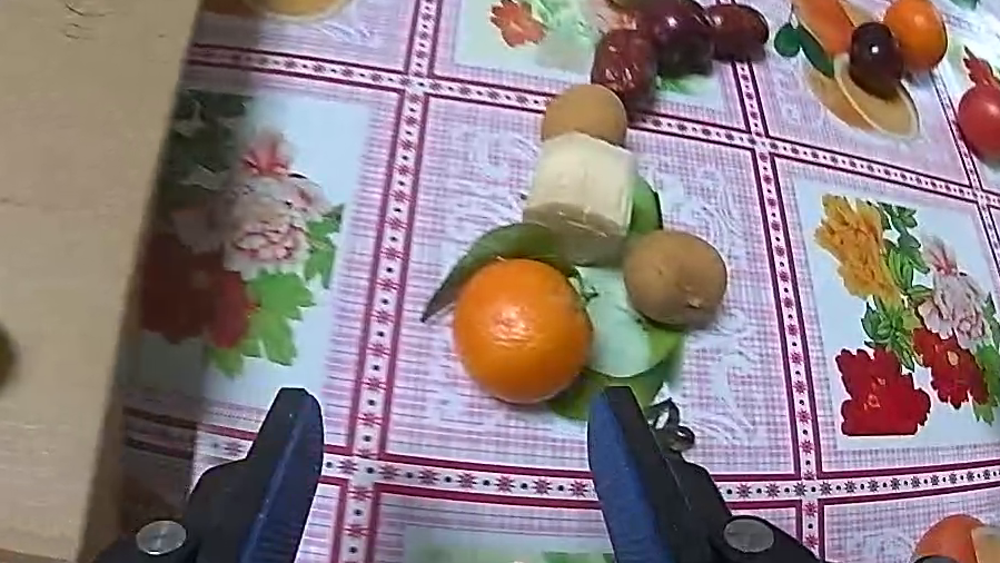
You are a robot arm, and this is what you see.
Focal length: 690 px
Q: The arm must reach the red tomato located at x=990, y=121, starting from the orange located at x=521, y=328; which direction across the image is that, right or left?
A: Right.
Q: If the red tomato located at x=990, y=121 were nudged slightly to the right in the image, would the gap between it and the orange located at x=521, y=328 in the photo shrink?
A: No.
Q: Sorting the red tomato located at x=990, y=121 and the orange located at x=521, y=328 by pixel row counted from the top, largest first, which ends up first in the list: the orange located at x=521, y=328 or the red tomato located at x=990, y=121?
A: The orange.
